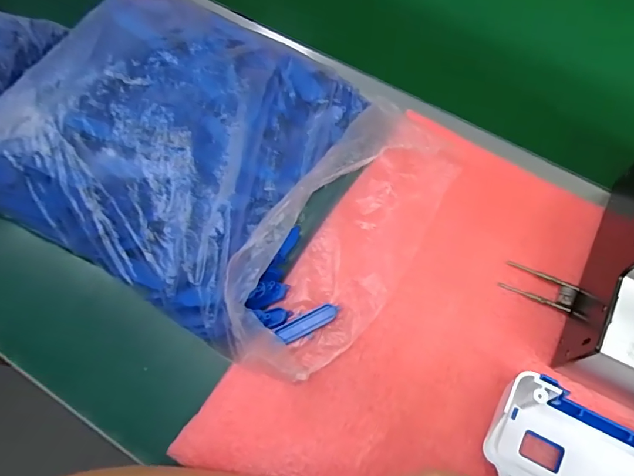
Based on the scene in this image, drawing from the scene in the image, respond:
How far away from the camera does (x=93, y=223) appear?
35.8 centimetres

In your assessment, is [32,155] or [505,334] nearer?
[505,334]

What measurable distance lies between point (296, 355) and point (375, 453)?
9.1 cm

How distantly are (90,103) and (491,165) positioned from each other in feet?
1.09

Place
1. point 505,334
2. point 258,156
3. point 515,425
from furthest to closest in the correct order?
1. point 258,156
2. point 505,334
3. point 515,425

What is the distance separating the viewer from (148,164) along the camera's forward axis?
0.37m

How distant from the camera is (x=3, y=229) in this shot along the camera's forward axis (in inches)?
19.47

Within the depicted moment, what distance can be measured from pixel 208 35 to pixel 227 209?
0.18 meters

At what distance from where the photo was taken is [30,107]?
0.39 m

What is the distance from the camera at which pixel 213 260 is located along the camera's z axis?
0.34 m

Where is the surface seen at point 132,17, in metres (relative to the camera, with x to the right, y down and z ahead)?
(-0.163, -0.200, 0.434)

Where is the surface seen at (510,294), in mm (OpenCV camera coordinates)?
(155, 45, 331)

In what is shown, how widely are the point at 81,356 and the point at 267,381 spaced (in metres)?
0.56

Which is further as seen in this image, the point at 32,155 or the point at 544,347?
the point at 32,155

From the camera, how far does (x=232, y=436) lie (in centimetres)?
32.2

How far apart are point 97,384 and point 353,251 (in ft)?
2.14

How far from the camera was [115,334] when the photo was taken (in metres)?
0.79

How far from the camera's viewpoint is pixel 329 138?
393 mm

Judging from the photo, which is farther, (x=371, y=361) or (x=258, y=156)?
(x=258, y=156)

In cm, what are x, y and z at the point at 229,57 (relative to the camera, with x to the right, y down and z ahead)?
(-7.4, -16.0, 41.0)

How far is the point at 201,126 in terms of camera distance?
1.252 feet

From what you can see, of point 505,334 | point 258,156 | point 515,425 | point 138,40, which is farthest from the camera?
point 138,40

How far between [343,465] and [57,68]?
1.281ft
